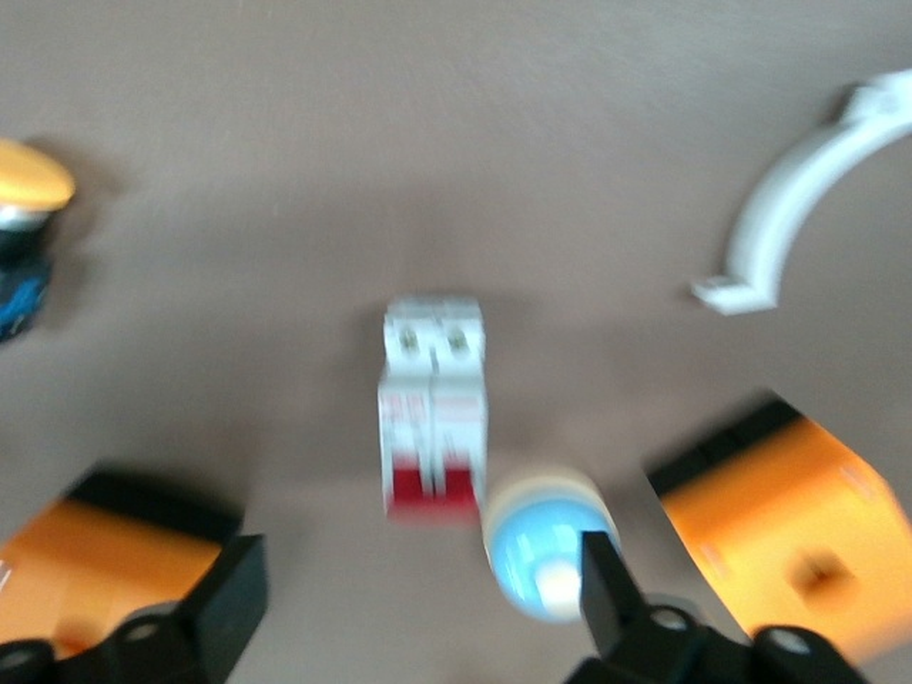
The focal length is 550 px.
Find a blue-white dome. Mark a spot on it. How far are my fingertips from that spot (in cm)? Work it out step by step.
Where the fingertips would meet: at (423, 545), depth ≈ 16.4 cm
Blue-white dome: at (549, 540), depth ≈ 23.8 cm
Forward = object depth − fingertip depth = 23.8 − 16.4 = 7.4 cm
Right of the fingertips ≈ 5.0 cm
Down from the fingertips ≈ 2.5 cm
Distance = √(forward² + right² + down²) = √(7.4² + 5.0² + 2.5²) = 9.3 cm
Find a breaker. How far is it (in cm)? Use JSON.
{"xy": [432, 422], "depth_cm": 19.1}
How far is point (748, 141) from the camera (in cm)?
22.0
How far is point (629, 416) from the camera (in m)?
0.261
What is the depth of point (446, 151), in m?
0.221
